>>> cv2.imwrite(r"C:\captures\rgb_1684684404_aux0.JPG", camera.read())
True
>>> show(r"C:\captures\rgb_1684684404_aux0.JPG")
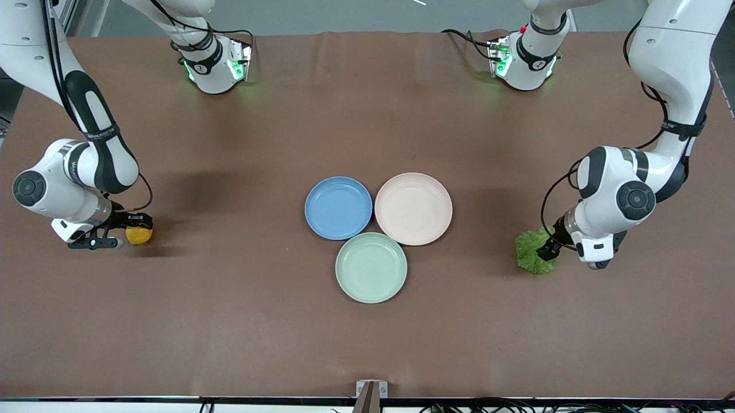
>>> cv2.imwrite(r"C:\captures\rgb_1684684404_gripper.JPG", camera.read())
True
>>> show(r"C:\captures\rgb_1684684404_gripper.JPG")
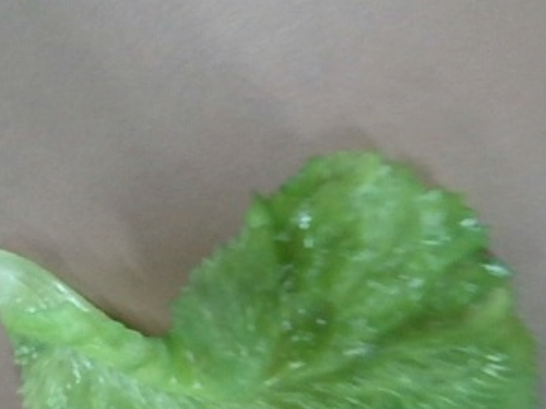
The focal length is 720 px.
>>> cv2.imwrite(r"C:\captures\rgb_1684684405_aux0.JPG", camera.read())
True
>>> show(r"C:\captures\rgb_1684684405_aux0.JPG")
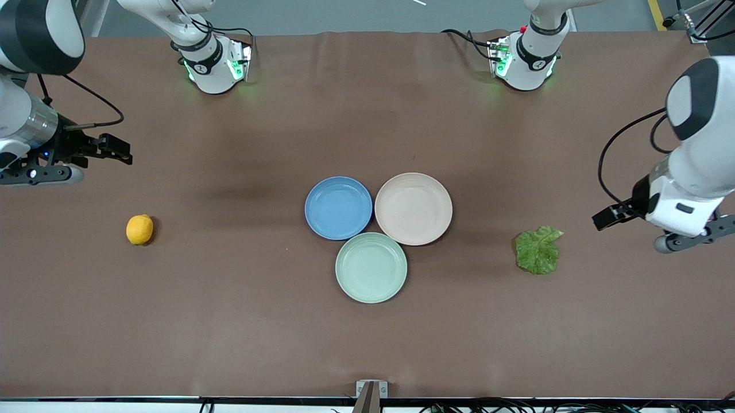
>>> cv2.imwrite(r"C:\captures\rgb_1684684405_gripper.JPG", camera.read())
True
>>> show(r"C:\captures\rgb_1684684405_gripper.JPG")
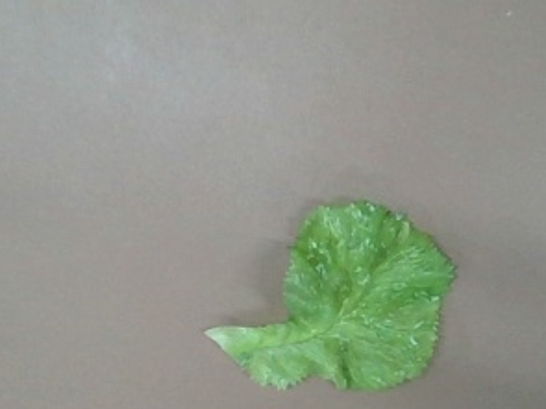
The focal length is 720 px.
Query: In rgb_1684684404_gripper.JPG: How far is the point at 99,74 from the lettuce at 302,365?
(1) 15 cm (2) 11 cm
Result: 2
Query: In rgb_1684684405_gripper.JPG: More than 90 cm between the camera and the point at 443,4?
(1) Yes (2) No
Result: 2
